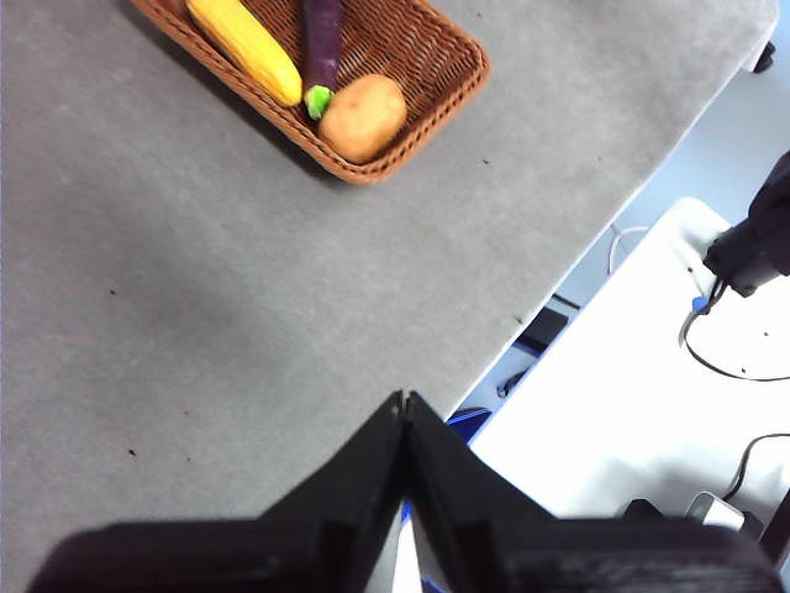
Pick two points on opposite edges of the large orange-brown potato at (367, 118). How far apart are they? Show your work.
Real span ≈ 5.9 cm
Endpoints: (338, 92), (391, 140)
Span in pixels = sqrt((391 - 338)^2 + (140 - 92)^2) = 72 px
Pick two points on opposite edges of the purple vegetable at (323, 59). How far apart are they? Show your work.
Real span ≈ 2.8 cm
Endpoints: (306, 59), (338, 59)
Span in pixels = 338 - 306 = 32 px
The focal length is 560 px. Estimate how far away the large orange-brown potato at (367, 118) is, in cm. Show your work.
Depth = focal length * real span / span in pixels = 560 * 5.9 / 72 = 45.9 cm
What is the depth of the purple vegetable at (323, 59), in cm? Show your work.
Depth = focal length * real span / span in pixels = 560 * 2.8 / 32 = 49.0 cm
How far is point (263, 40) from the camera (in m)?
0.475
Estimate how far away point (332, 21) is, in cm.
51.4
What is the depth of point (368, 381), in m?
0.448
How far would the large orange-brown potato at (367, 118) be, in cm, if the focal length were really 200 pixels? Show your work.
Depth = focal length * real span / span in pixels = 200 * 5.9 / 72 = 16.4 cm
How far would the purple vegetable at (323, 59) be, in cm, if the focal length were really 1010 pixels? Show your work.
Depth = focal length * real span / span in pixels = 1010 * 2.8 / 32 = 88.4 cm
